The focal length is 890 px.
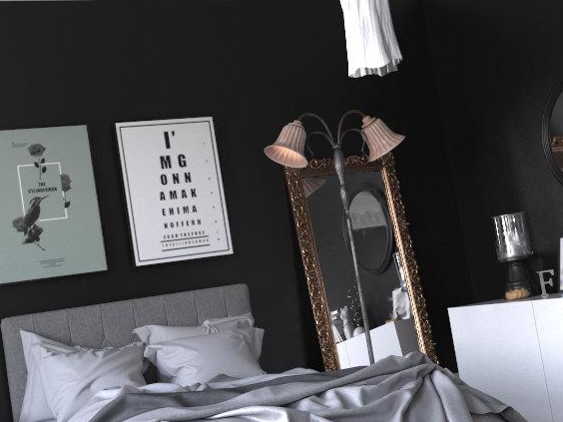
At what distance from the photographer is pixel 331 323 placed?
265 inches

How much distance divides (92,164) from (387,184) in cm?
242

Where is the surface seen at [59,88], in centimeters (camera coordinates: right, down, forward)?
(-159, -88, 628)

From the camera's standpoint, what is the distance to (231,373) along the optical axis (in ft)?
18.4

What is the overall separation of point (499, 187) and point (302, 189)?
5.09ft

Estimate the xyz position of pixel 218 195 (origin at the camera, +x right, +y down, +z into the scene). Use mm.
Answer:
(-476, -119, 6615)

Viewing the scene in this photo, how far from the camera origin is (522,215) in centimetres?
666

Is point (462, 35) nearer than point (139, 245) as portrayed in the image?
No

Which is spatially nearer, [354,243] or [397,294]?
[354,243]

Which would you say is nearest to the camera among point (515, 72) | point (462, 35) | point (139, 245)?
point (139, 245)

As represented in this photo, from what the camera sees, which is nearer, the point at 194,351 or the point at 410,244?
the point at 194,351

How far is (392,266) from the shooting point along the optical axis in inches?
279

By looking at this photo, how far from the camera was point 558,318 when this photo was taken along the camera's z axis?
18.7 feet

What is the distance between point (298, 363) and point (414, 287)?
114 cm

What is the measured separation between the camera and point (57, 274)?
19.7ft

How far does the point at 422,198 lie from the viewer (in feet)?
24.4

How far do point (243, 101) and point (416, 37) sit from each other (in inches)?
69.3

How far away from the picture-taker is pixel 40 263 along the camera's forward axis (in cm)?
598

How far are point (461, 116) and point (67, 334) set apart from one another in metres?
3.68

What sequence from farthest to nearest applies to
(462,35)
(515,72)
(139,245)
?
(462,35)
(515,72)
(139,245)

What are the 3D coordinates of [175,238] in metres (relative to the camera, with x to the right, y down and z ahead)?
(-0.78, 0.20, 6.42)

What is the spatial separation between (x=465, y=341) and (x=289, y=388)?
8.89ft

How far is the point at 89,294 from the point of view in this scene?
613 cm
